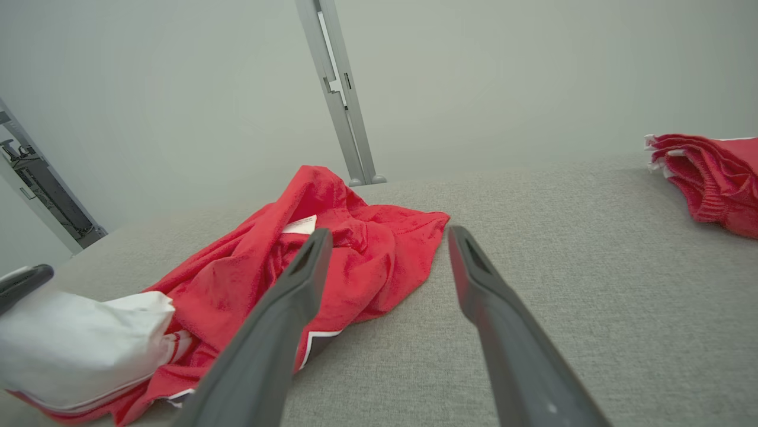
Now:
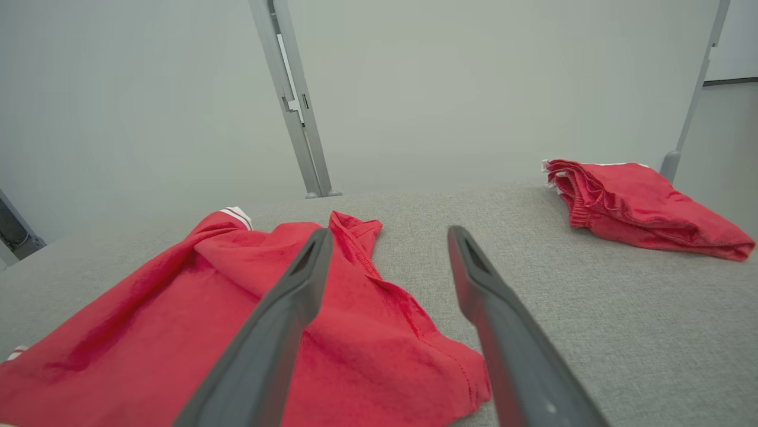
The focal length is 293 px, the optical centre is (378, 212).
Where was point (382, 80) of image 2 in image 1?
[431, 52]
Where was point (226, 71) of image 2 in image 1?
[265, 54]
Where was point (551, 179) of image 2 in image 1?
[656, 159]
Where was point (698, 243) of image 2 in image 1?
out of view
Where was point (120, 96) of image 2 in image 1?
[165, 87]
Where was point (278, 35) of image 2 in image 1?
[319, 13]
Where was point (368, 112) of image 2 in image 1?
[416, 89]
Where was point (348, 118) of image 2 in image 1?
[393, 97]
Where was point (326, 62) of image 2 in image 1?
[369, 36]
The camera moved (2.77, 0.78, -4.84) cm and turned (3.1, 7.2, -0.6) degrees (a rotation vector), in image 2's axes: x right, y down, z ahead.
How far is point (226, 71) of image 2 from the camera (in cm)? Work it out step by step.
Same point in image 1: (265, 54)
Lens distortion: small
With the camera's turn undone = (265, 54) rotated by (-3.1, -7.2, 0.6) degrees = (226, 64)
Parallax in y = 64 − 71 = -7 px, too small to triangulate
Depth by eye ≈ 69.3 cm
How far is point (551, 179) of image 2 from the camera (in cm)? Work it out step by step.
Same point in image 1: (656, 159)
Lens distortion: too large to triangulate
Depth by eye ≈ 39.1 cm
